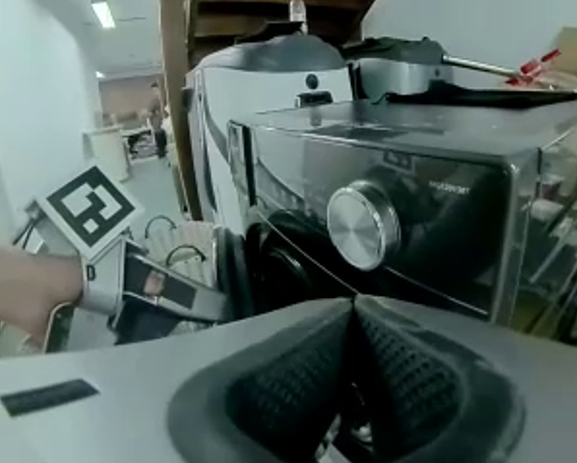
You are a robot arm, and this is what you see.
The additional distance from the camera to the point at (x=434, y=18), beyond the point at (x=514, y=314), is 109.0 cm.
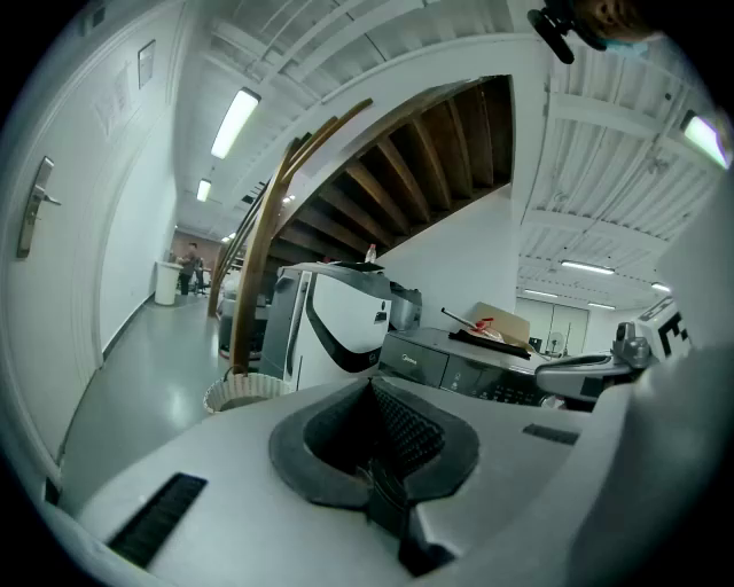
The additional distance from the camera to the point at (x=360, y=151), beyond the machine at (x=460, y=365), is 55.3 cm.
